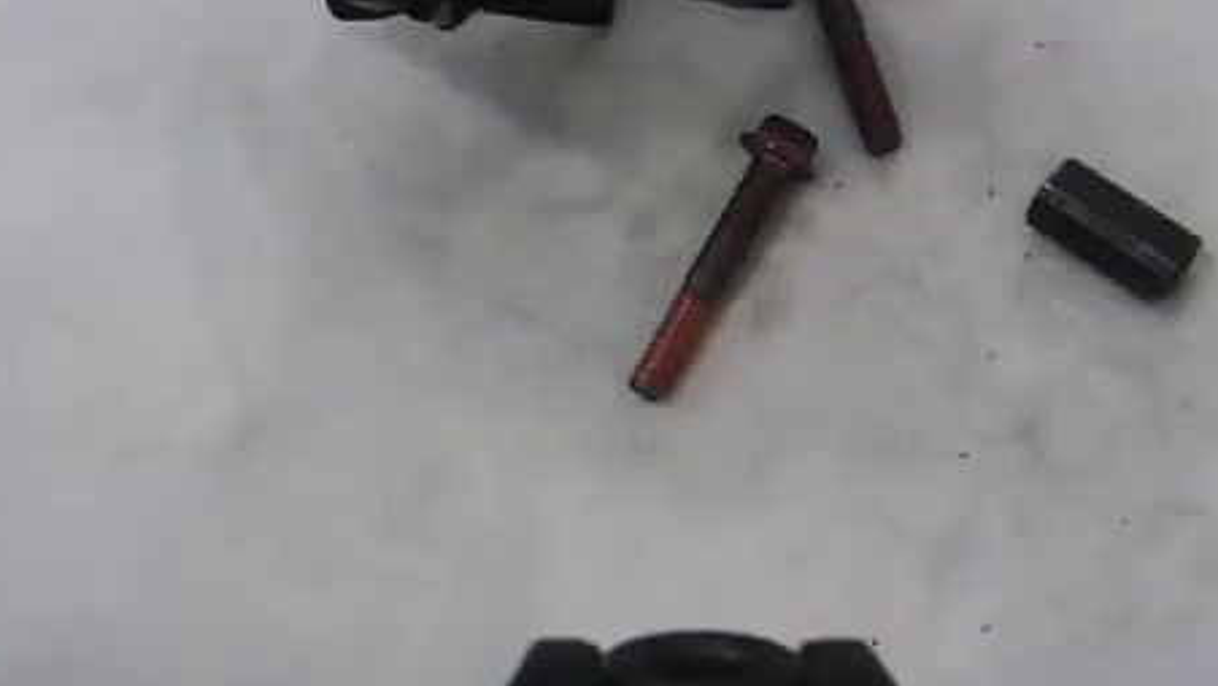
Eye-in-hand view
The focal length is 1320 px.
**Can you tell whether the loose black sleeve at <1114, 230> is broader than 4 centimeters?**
No.

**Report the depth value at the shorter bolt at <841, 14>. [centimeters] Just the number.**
31.9

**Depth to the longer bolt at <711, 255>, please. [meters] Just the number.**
0.310

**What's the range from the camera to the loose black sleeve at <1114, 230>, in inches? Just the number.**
11.2

